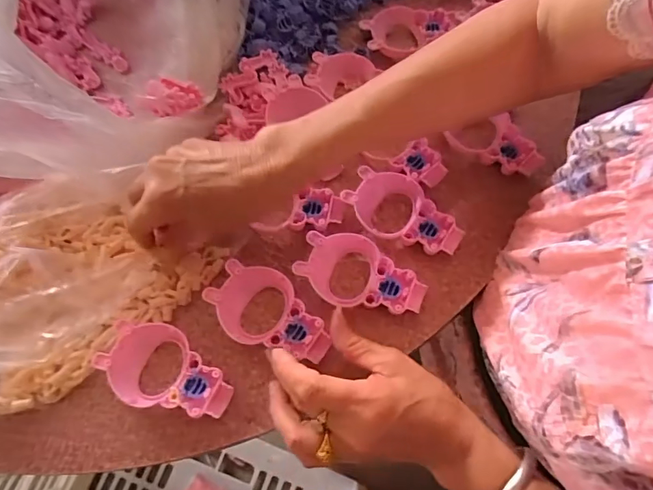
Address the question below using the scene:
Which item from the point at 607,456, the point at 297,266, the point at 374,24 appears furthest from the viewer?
the point at 374,24

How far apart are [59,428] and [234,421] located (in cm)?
13.5

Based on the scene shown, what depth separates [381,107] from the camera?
0.317 meters

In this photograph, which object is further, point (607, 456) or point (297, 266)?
point (297, 266)

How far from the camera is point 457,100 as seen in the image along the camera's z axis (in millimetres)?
327

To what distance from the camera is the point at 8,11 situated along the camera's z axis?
14.37 inches

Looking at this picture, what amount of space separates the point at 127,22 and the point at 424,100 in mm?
341

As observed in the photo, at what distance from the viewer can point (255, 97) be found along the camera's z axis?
43.3 cm

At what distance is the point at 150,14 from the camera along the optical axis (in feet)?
1.407

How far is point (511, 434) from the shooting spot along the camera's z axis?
0.372 metres

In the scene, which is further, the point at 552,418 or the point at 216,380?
the point at 216,380

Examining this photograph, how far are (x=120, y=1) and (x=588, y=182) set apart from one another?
50.2 centimetres

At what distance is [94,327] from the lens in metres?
0.358

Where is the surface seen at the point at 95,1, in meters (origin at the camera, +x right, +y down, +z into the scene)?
(-0.263, -0.276, 0.507)

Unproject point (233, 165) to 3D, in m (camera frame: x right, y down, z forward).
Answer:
(-0.065, -0.056, 0.311)

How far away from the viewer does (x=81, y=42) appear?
19.66 inches

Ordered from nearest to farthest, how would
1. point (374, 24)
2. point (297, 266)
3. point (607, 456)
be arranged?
point (607, 456), point (297, 266), point (374, 24)

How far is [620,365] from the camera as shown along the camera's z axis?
21.0cm

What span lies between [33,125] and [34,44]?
0.229m

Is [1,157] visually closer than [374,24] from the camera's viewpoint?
Yes

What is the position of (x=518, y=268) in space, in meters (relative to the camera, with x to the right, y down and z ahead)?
(0.143, 0.017, 0.331)

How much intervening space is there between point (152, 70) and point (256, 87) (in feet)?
0.325

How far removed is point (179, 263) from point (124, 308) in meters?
0.056
